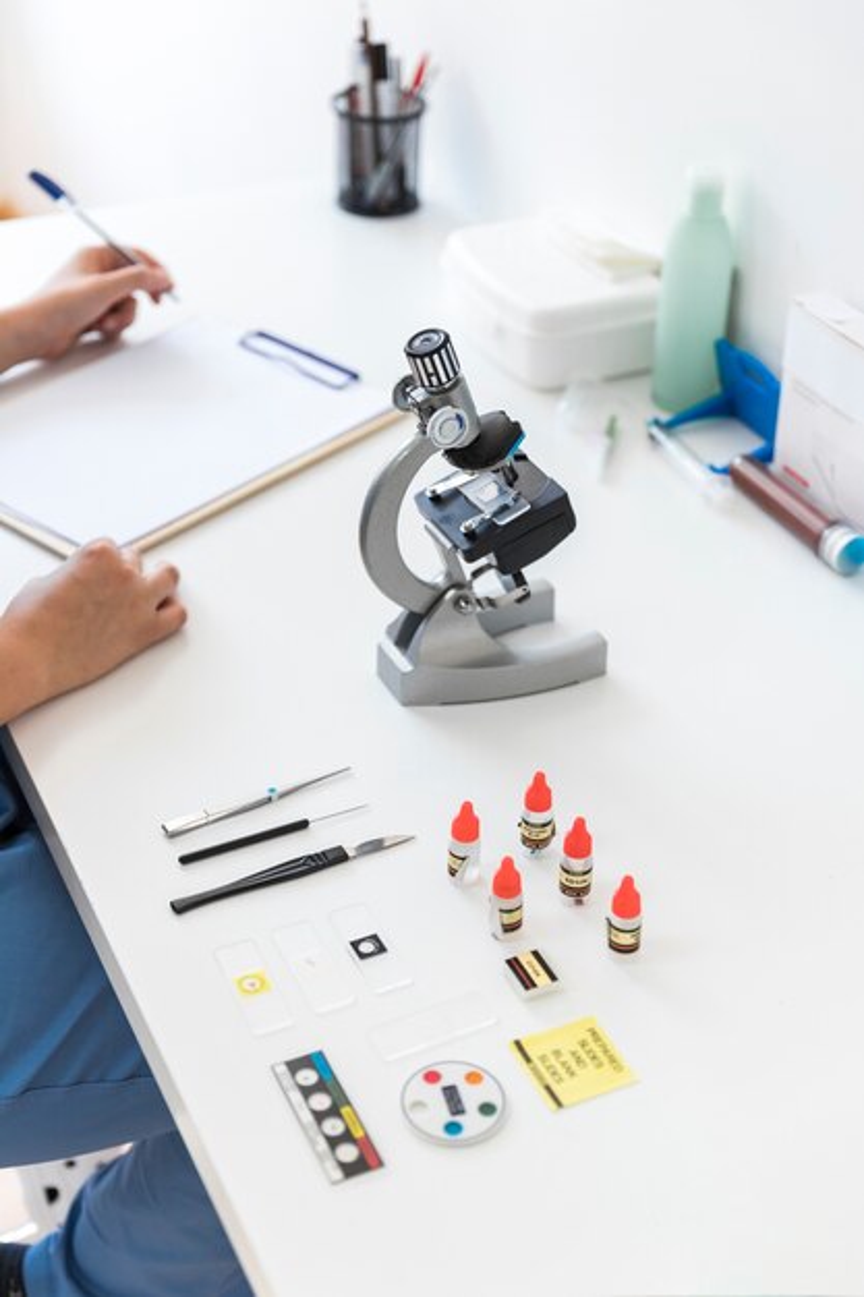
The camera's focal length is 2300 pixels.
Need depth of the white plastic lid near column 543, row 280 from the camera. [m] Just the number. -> 1.6
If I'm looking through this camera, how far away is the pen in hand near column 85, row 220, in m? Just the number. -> 1.7
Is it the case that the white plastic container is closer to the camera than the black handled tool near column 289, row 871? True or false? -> false
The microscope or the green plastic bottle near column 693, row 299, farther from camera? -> green plastic bottle
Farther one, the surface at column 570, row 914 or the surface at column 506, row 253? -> surface at column 506, row 253
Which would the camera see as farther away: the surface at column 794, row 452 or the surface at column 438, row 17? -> surface at column 438, row 17
